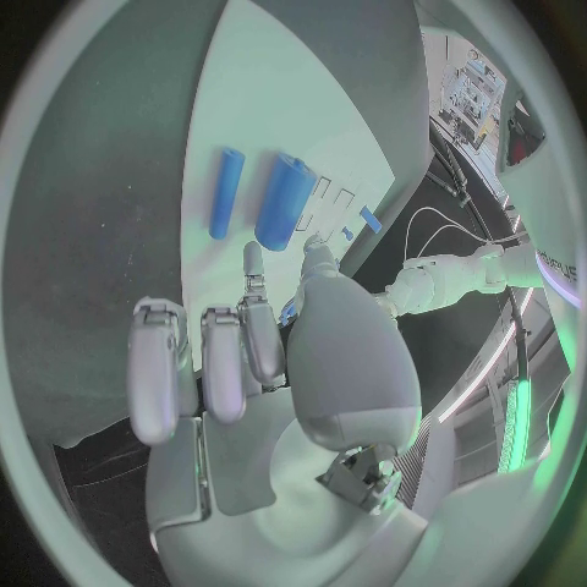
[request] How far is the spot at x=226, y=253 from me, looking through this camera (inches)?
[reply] 5.8 in.
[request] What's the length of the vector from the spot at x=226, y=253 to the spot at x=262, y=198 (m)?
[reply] 0.053 m.
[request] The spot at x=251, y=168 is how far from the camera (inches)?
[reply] 4.1 in.
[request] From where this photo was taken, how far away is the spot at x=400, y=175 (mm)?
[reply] 299 mm.
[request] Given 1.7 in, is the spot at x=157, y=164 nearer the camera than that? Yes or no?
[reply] No.
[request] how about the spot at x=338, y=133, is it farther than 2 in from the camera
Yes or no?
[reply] Yes.
